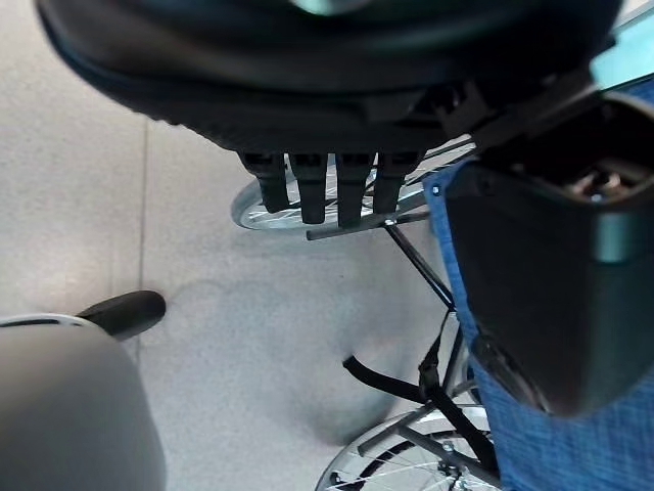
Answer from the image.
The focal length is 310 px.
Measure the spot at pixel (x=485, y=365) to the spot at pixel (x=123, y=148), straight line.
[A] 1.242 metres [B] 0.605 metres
B
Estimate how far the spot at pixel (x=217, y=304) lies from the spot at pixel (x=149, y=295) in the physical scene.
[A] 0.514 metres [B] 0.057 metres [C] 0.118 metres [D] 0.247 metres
C
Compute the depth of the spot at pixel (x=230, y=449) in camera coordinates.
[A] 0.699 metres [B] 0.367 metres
A
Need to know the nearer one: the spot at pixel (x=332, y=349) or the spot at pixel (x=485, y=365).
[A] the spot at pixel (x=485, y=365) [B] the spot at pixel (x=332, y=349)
A
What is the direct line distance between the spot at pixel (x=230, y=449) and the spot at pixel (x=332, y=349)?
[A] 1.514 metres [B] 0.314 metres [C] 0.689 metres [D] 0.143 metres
B
